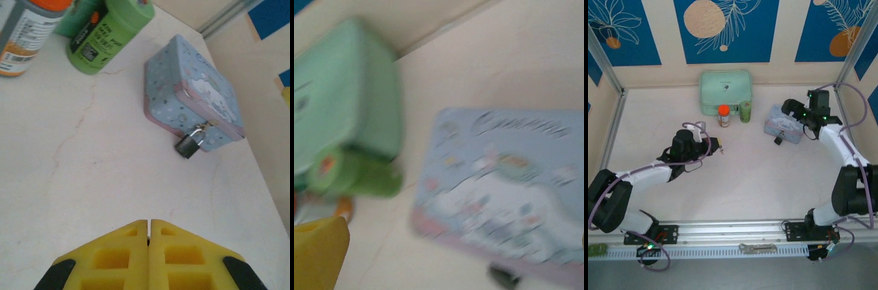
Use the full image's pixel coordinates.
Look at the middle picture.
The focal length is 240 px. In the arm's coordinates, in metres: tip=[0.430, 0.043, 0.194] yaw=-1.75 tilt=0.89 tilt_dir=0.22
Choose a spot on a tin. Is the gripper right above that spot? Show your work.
Tin: at (524, 181)
Where the gripper would land: (523, 229)
Error right in the picture ≈ 0.004 m
Error up in the picture ≈ 0.035 m
Picture right, in the arm's axes = (cos(yaw), sin(yaw)) = (cos(-1.75), sin(-1.75)) = (-0.178, -0.984)
Picture up, in the arm's axes = (-sin(yaw), cos(yaw)) = (0.984, -0.178)
Move = error right × picture right + error up × picture up = 0.004 × (-0.178, -0.984) + 0.035 × (0.984, -0.178) = (0.034, -0.010) m
New position = tip + move = (0.430, 0.043) + (0.034, -0.010) = (0.464, 0.033) m
Distance to move = √(0.034² + (-0.010)²) = 0.035 m
Lined up (within 0.02 m)? 0.035 ≥ 0.02, so no
